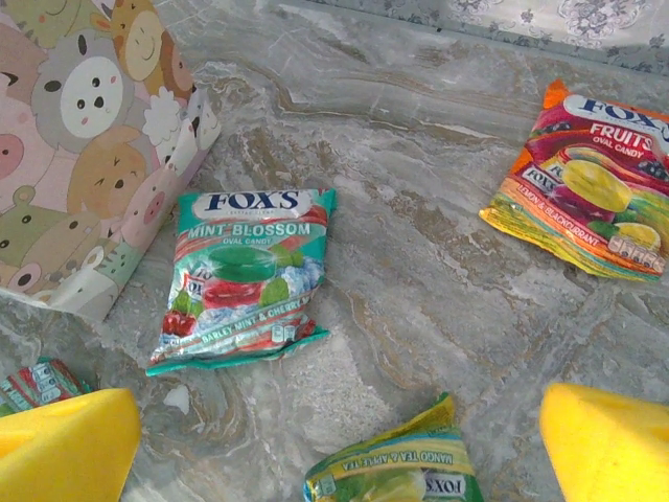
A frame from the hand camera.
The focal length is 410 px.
The horizontal direction the teal packet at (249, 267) must move in the image to reach the yellow-green snack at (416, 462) is right.
Looking at the image, the yellow-green snack is positioned relative to the teal packet in this vertical direction: down.
